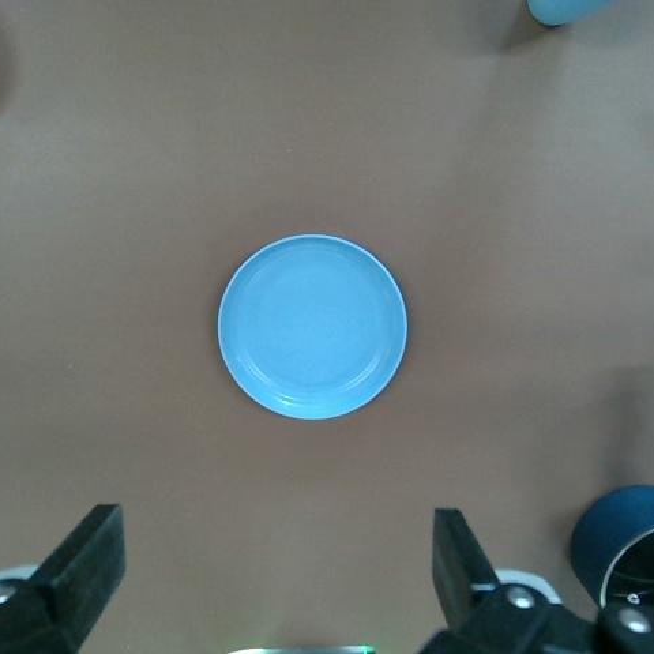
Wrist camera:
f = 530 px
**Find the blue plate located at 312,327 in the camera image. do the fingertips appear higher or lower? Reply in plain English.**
In the camera image, the fingertips appear lower than the blue plate located at 312,327.

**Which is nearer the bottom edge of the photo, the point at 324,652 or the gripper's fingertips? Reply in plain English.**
The point at 324,652 is closer to the bottom edge than the gripper's fingertips.

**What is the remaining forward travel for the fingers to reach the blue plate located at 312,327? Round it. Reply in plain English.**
Measured along the approach axis, the fingertips are short of the blue plate located at 312,327 by 16 inches.

